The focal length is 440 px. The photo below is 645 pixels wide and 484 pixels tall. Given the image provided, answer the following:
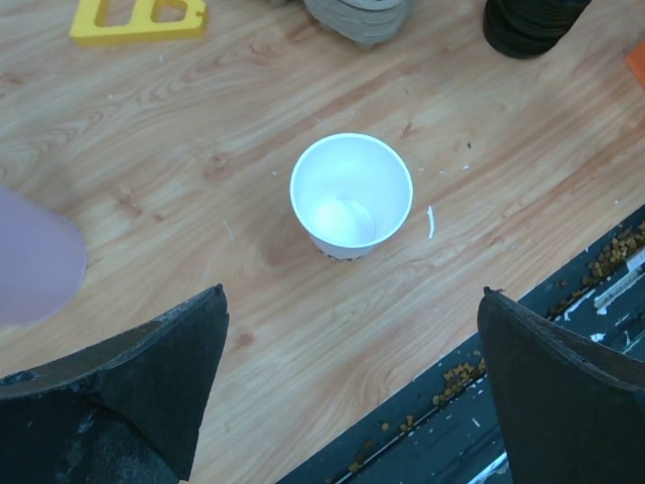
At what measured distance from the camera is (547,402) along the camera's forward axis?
0.09 m

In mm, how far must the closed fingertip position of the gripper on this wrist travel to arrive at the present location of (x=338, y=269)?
263

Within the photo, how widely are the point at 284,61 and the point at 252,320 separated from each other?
0.894 ft

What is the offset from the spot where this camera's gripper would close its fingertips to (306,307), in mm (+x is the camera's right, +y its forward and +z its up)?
(-24, 254, -41)

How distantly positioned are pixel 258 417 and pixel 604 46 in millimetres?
549

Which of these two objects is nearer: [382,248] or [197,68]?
[382,248]

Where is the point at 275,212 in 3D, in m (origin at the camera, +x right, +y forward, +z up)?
(-0.044, 0.425, 0.029)

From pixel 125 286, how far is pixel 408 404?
0.28 m

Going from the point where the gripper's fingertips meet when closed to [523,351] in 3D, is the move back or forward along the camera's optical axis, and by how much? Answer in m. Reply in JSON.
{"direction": "back", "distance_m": 0.043}

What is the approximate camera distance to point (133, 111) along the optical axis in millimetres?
450

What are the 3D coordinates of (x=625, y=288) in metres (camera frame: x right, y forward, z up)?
(0.303, 0.410, -0.047)

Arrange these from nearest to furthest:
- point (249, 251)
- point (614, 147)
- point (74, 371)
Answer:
point (74, 371)
point (249, 251)
point (614, 147)

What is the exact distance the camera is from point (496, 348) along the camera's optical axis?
12.6 centimetres

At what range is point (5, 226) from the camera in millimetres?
309

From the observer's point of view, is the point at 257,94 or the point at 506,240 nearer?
the point at 506,240

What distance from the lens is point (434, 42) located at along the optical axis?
47.7cm

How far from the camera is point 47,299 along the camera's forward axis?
1.236 ft

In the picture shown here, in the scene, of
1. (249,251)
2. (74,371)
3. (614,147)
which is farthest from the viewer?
(614,147)

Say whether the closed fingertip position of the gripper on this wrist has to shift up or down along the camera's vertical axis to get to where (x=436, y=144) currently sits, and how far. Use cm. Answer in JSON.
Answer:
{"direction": "up", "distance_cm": 12.0}

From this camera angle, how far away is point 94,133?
44.4 centimetres

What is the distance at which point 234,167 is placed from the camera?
0.44 m

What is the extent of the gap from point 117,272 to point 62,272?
43 mm

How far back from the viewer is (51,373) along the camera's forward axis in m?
0.08

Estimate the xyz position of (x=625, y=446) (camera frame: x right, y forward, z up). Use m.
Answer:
(0.049, 0.065, -0.033)

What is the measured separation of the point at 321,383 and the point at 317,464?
0.222ft

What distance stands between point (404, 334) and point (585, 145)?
11.24 inches

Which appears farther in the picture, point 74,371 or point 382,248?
point 382,248
